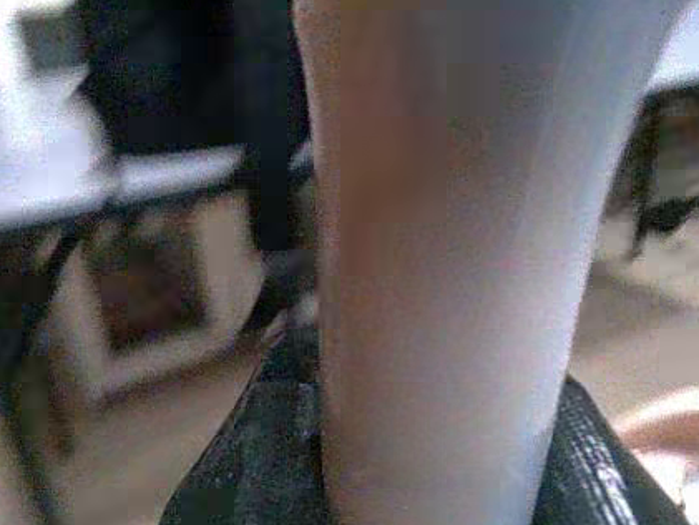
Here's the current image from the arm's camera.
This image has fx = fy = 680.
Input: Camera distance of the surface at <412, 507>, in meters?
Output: 0.060 m
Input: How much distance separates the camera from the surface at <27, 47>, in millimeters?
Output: 954 mm
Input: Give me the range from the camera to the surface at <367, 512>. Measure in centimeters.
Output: 6.2 cm
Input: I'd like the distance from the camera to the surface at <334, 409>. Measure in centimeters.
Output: 6.1 cm
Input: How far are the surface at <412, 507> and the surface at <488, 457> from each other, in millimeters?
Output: 8 mm
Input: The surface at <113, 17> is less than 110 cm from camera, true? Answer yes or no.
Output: yes
